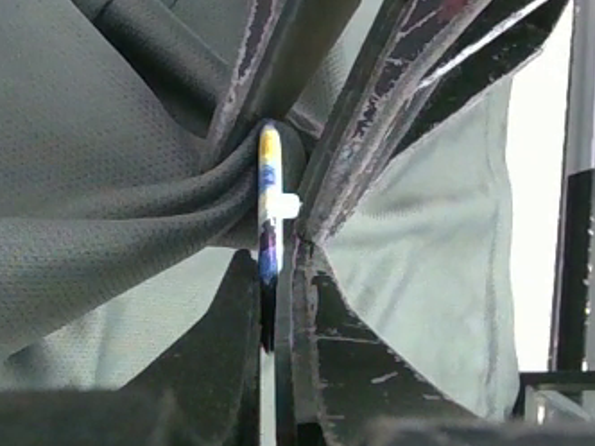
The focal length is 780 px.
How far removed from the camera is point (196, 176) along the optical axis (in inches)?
5.97

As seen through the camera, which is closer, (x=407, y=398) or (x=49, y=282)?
(x=407, y=398)

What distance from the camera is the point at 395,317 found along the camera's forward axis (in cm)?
33.3

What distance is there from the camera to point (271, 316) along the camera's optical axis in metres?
0.11

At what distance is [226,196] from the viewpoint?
0.15 meters

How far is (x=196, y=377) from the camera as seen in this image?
0.281 feet

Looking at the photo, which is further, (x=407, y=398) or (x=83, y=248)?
(x=83, y=248)

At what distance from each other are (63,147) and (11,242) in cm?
3.1

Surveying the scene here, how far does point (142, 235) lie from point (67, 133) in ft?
0.11

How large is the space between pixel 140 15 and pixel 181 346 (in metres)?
0.11

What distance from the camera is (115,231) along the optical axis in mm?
142

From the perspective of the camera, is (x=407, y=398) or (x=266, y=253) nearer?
(x=407, y=398)

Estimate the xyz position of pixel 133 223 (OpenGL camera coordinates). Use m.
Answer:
(-0.031, 0.000, -0.145)

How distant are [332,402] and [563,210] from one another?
1.454ft

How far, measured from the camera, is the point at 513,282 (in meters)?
0.42

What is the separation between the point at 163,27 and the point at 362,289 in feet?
0.55

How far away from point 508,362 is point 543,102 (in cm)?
18.1

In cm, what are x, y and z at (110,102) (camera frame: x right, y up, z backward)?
(-3.9, 2.5, -16.1)

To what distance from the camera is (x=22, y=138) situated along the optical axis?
16.0cm

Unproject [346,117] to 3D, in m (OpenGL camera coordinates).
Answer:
(0.009, 0.019, -0.141)

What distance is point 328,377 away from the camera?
8.6 centimetres
